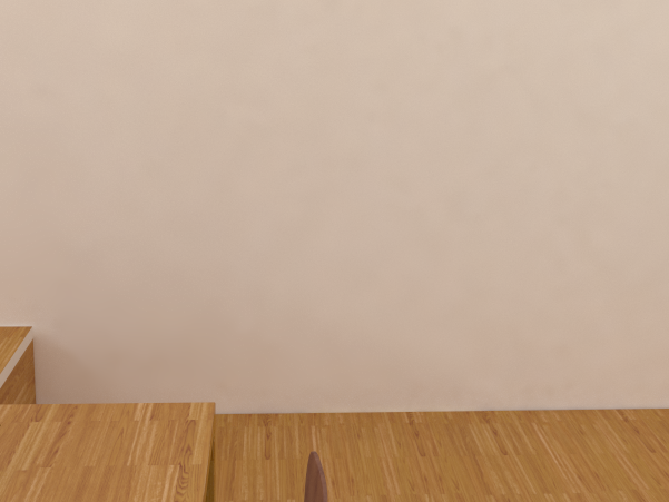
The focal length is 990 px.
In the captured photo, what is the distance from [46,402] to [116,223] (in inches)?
30.9

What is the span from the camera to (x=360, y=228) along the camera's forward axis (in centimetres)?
386

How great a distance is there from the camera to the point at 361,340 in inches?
157

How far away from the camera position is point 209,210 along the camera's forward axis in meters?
3.80

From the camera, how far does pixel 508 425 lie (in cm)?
396

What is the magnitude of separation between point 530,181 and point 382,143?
0.61 m

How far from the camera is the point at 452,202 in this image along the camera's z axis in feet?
12.6

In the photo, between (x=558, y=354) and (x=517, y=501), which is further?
(x=558, y=354)

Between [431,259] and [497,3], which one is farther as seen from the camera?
[431,259]

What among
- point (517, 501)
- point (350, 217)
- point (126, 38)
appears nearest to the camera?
point (517, 501)

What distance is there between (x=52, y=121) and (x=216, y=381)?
119 centimetres

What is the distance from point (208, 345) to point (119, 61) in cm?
115

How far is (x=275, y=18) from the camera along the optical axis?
11.9 feet

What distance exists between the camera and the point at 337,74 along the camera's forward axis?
3690mm

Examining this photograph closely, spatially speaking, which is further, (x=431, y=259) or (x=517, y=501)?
(x=431, y=259)

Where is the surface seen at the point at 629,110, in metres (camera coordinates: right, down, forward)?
(1.15, -0.55, 3.80)

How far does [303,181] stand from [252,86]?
414 mm

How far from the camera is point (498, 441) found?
12.5 feet

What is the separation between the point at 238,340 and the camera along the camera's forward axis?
3.95m

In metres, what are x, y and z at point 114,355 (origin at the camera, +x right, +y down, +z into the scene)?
(-0.86, 0.41, 3.93)

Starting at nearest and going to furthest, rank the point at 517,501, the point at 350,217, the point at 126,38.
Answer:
1. the point at 517,501
2. the point at 126,38
3. the point at 350,217

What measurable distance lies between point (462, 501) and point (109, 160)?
1.78m

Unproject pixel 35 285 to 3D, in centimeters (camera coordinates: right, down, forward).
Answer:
(-114, 13, 383)
